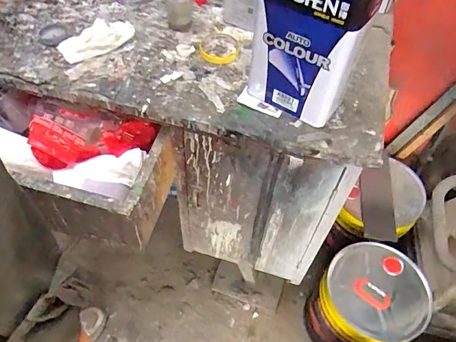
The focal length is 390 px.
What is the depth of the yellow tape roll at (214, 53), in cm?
83.5
